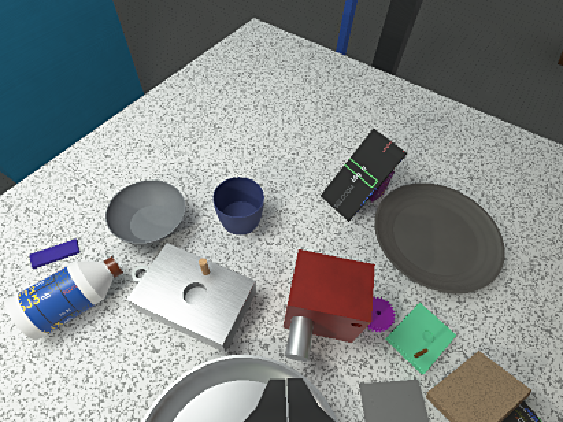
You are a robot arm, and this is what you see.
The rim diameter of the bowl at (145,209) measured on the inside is 12.0 centimeters.
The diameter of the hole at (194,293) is 3.3 centimeters.
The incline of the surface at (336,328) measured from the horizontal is 90 degrees.
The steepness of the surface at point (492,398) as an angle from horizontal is 26 degrees.
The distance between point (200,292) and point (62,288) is 17.8 centimeters.
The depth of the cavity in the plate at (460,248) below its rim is 1.3 centimeters.
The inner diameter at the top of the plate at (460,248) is 21.0 centimeters.
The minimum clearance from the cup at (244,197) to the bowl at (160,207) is 4.7 centimeters.
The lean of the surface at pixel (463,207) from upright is 69 degrees.
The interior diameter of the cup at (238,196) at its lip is 7.9 centimeters.
